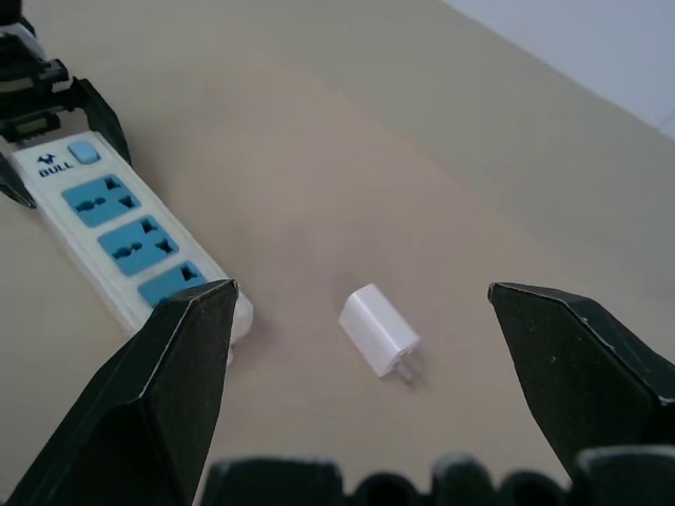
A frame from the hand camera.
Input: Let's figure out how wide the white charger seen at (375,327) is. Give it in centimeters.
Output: 3.5 cm
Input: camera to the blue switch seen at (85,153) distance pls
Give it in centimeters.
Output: 26.8 cm
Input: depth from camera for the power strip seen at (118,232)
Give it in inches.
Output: 9.5 in
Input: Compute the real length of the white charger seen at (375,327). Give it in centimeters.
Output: 6.5 cm
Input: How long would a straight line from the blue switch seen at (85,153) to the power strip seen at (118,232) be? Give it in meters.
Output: 0.069 m
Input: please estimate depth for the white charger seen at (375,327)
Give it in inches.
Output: 9.4 in
